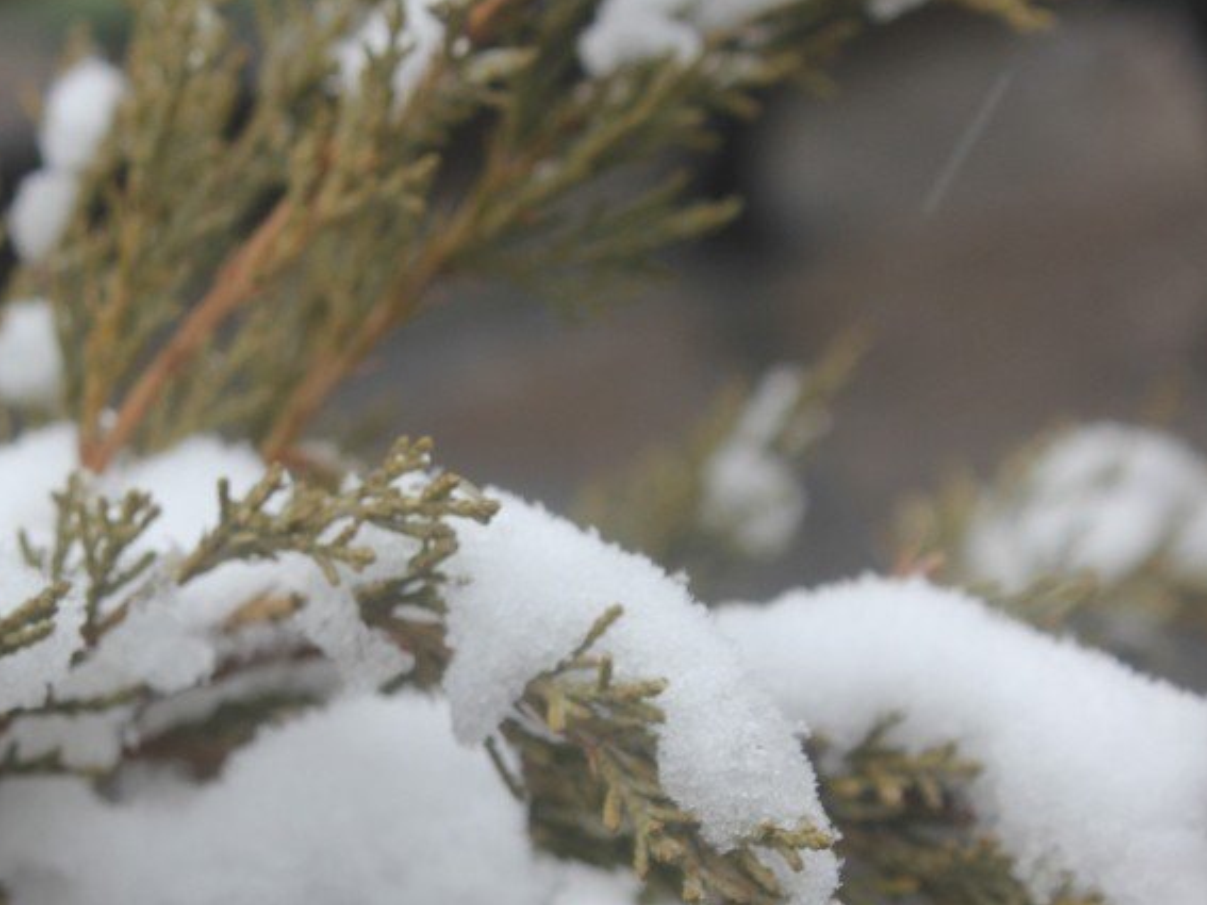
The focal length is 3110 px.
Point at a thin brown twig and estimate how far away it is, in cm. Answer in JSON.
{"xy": [192, 333], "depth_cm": 44.9}
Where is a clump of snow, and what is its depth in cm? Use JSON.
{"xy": [158, 627], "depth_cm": 40.8}
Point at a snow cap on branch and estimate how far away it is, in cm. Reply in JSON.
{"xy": [1071, 799], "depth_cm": 39.8}
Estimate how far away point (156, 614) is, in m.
0.407
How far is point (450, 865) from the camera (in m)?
0.423
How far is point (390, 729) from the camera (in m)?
0.442
